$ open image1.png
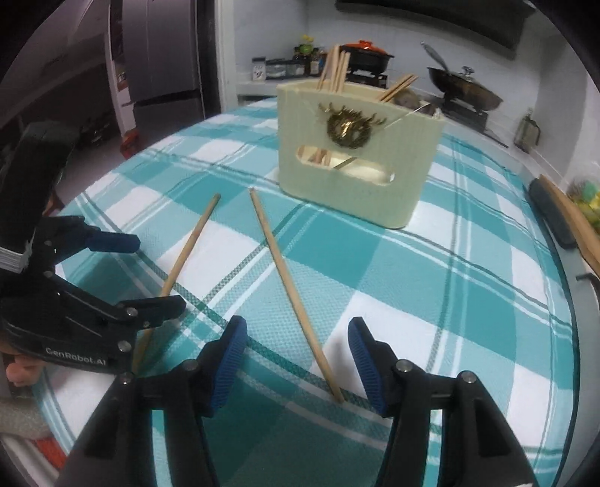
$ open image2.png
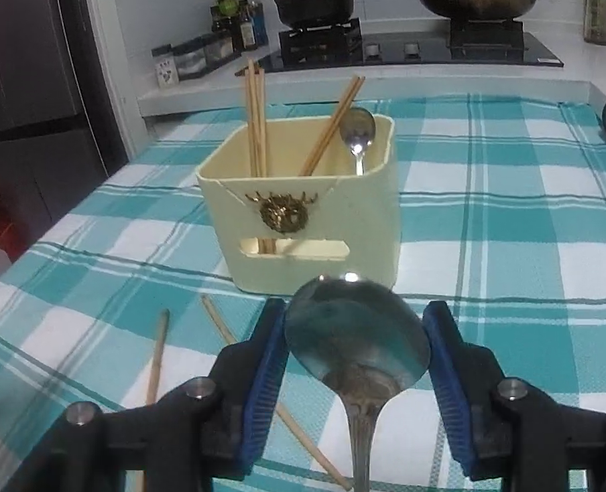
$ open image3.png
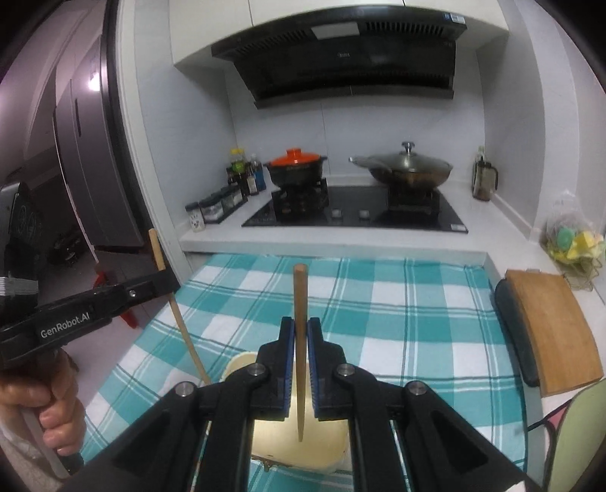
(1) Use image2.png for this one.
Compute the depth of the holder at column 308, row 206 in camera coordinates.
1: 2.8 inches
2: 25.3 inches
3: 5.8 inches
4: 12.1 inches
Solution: 4
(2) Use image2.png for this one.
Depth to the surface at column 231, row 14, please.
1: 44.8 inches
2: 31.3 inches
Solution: 1
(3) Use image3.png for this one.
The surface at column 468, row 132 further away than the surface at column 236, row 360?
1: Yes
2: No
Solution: 1
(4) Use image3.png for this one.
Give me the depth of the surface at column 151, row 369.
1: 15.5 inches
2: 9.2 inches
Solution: 1
